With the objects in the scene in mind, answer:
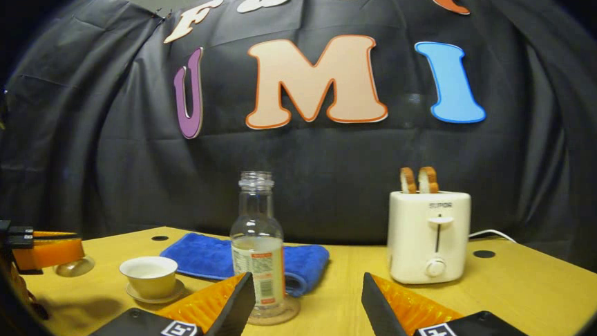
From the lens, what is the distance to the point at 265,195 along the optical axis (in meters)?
0.237

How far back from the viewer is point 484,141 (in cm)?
41.3

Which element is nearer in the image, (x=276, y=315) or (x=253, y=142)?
(x=276, y=315)

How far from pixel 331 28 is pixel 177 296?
81.8cm

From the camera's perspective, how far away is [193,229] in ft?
2.250

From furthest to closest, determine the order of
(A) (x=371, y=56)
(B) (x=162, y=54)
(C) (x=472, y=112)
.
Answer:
1. (B) (x=162, y=54)
2. (A) (x=371, y=56)
3. (C) (x=472, y=112)

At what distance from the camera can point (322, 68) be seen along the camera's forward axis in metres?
0.536

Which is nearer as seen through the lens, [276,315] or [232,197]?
[276,315]

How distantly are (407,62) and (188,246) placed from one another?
76.3 cm

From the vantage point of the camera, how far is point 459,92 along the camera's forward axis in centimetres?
43.8

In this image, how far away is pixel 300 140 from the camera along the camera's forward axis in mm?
562

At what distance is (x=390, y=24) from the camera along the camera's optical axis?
50.5 centimetres

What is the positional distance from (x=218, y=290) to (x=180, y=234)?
0.650m

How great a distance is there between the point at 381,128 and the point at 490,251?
45.2 centimetres

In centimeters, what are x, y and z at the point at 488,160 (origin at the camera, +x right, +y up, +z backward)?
(48.2, 3.3, -40.8)

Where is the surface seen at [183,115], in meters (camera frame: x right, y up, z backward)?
(-0.396, 0.210, -0.661)

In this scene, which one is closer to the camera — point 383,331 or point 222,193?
point 383,331

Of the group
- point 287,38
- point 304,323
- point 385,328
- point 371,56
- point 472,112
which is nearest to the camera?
point 385,328

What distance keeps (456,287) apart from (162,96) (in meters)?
1.098

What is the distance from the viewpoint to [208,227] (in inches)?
26.22

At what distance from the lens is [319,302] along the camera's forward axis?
0.262m

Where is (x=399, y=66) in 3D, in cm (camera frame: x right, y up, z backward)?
(26.7, 32.3, -49.4)

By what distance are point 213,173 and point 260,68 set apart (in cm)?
38.4
